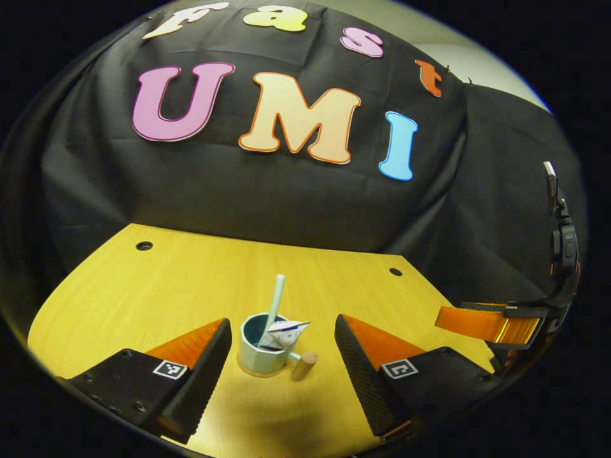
> From the camera's point of view, is the wooden handle at (304,366) or the spot at (227,183) farther away? Answer in a sentence.
The spot at (227,183) is more distant.
> Give me the range from the camera to the pale green cup at (258,355). No need to be exact. Answer in a sentence.
The pale green cup at (258,355) sits about 198 mm away.
> Straight-line distance, the wooden handle at (304,366) to the pale green cup at (258,355)? No need to be exact. Answer in a sentence.
They're about 64 mm apart.
> Depth reading at the yellow desktop at (164,286)? No need to be exact. Tell me briefly.
Close to 356 mm.
